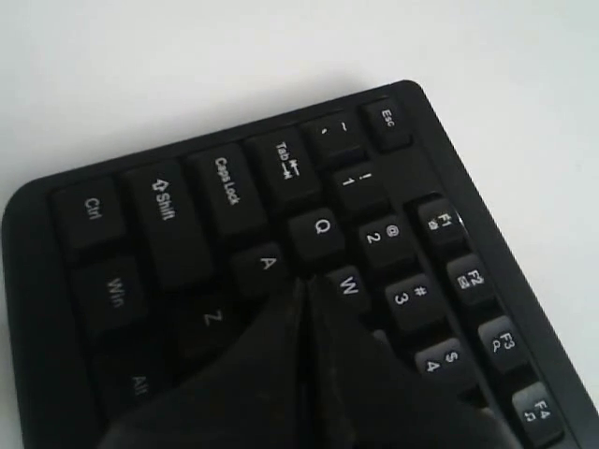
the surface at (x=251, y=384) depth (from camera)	6.6cm
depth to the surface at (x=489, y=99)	19.0cm
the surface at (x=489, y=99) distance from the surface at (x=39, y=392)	18.4cm
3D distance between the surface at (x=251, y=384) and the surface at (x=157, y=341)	6.2cm
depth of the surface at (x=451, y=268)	13.7cm
